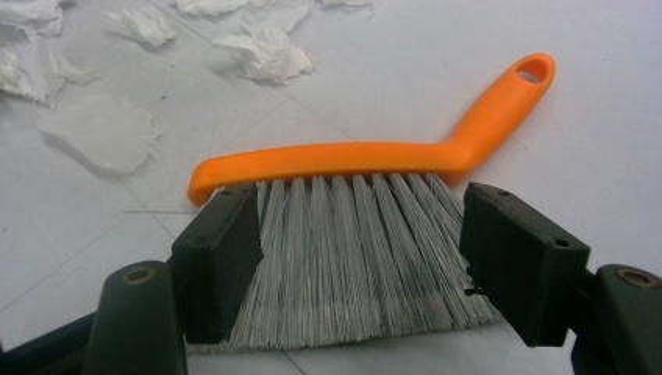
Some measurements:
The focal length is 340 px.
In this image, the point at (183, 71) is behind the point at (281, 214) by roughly 6.4 centimeters.
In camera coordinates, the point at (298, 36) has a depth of 21.3 centimeters.
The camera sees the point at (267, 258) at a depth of 10.9 centimeters.
